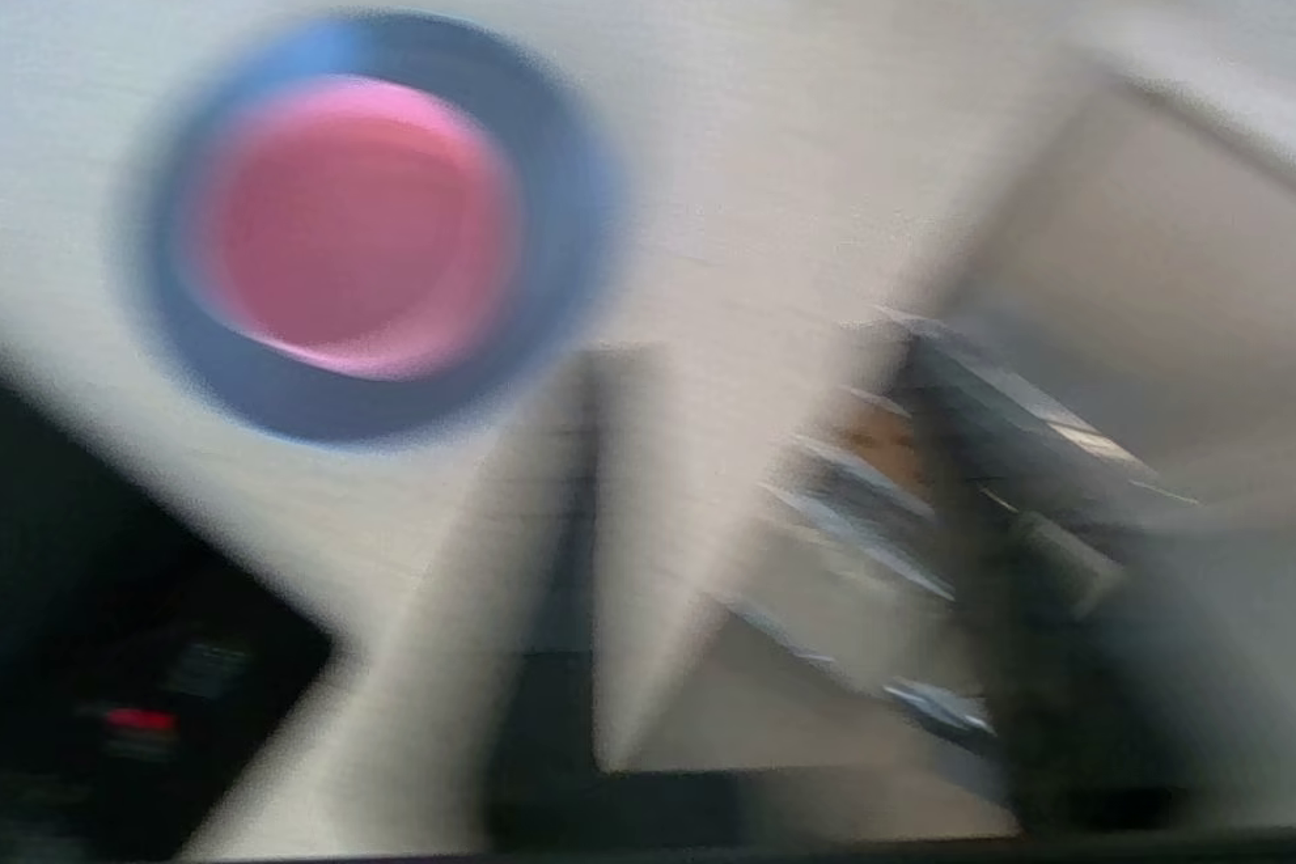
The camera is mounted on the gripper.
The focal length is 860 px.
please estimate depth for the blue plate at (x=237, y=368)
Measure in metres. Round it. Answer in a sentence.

From the lens, the blue plate at (x=237, y=368) is about 0.36 metres away.

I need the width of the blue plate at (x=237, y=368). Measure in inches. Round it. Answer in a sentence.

From the image, the width of the blue plate at (x=237, y=368) is estimated at 9 inches.

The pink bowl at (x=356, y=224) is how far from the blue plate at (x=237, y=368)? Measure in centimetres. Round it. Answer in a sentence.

The straight-line distance between the blue plate at (x=237, y=368) and the pink bowl at (x=356, y=224) is 8 centimetres.

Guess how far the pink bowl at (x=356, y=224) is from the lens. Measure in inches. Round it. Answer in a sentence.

The pink bowl at (x=356, y=224) has a depth from the camera of 15 inches.

